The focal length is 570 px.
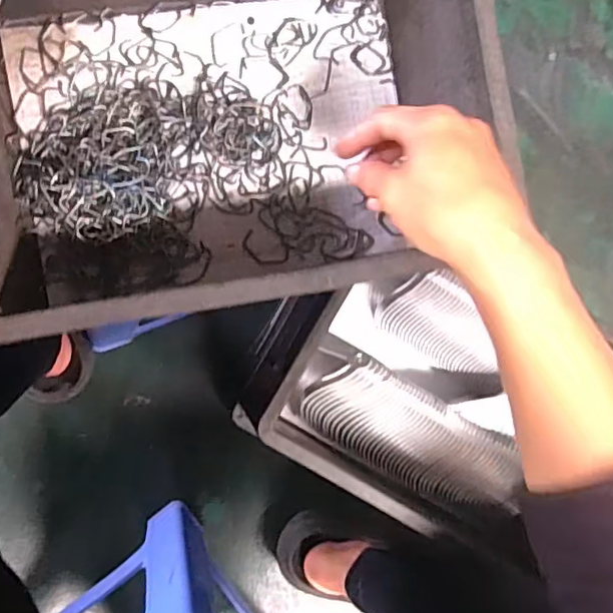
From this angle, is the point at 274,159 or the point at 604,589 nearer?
the point at 604,589

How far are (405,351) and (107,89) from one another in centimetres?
41.2

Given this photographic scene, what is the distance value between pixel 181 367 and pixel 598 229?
1.978ft

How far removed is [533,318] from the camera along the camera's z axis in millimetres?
265

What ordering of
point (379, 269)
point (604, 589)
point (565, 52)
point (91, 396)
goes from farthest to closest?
1. point (565, 52)
2. point (91, 396)
3. point (379, 269)
4. point (604, 589)

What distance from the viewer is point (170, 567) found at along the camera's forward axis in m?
0.55

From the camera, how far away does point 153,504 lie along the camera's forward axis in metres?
0.67

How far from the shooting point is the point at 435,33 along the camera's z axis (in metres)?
0.41

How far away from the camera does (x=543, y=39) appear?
0.82 meters

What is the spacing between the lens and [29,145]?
15.56 inches

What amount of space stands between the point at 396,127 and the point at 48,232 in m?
0.25

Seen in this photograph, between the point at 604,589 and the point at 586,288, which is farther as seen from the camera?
the point at 586,288

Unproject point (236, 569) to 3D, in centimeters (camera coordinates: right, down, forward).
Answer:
(-8.6, 31.8, 69.3)

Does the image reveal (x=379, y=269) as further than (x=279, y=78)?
No

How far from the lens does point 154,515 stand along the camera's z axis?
2.180 feet

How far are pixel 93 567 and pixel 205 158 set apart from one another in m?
0.49

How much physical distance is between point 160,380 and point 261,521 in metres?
0.21

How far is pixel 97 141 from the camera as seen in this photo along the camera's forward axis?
1.288 feet

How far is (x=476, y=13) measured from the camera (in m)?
0.37

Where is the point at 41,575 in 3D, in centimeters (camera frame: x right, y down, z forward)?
(-29.7, 30.1, 61.3)

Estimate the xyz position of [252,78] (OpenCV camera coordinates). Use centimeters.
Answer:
(-4.3, -17.8, 44.3)

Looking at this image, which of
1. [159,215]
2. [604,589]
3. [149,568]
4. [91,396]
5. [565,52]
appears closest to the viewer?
[604,589]

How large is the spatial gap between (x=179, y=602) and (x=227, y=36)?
47.6cm
